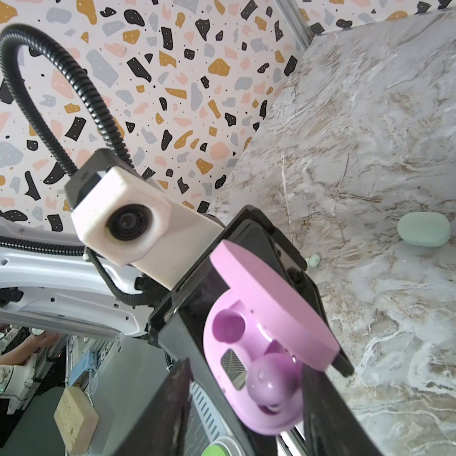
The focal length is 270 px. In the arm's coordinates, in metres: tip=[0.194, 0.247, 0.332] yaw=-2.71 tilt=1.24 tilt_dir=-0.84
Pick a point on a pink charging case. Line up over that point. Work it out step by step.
Pink charging case: at (264, 322)
Where the gripper would land: (257, 375)
Offset right in the image ≈ 0.016 m
Offset up in the image ≈ 0.010 m
Image right, in the arm's axes = (cos(yaw), sin(yaw)) = (cos(-2.71), sin(-2.71)) = (-0.908, -0.418)
Image up, in the arm's axes = (-sin(yaw), cos(yaw)) = (0.418, -0.908)
Move = offset right · image right + offset up · image up = 0.016 · (-0.908, -0.418) + 0.010 · (0.418, -0.908) = (-0.010, -0.016) m
Goal = tip + move = (0.194, 0.247) + (-0.010, -0.016) = (0.184, 0.231) m
Distance to move = √((-0.010)² + (-0.016)²) = 0.019 m
Lined up before moving (within 0.02 m)? 0.019 < 0.02, so yes
